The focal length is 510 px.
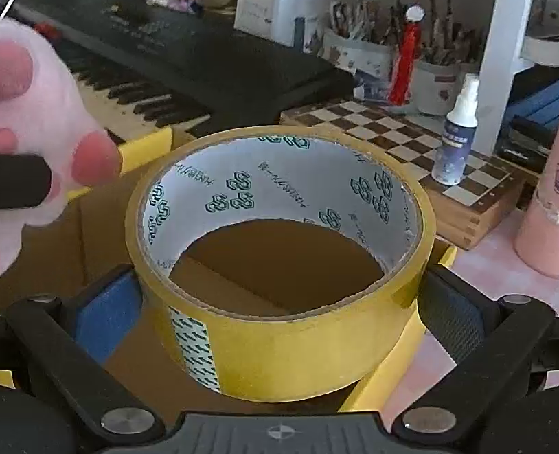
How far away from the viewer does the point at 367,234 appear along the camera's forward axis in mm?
166

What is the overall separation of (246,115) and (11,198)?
52.0cm

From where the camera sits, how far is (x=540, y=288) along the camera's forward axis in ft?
1.541

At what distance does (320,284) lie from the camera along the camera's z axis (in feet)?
1.222

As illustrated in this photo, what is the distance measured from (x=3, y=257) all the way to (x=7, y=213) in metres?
0.018

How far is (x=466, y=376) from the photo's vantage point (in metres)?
0.069

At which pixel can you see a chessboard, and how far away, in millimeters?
[400, 131], 636 millimeters

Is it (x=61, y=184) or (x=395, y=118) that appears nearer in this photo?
(x=61, y=184)

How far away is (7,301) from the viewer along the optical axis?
0.315 meters

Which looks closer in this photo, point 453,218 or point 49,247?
point 49,247

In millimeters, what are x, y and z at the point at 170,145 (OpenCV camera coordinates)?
(-87, -64, 402)

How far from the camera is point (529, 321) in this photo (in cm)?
8.5

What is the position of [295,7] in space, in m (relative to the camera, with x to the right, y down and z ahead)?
(0.029, -0.389, 0.857)

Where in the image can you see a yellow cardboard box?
(147,147)

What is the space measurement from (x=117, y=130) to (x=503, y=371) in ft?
2.036

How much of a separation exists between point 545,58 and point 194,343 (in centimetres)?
60.5

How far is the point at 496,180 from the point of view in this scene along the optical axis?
55.6cm

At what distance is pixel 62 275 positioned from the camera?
357 mm

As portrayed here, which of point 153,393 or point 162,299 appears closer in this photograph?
point 162,299
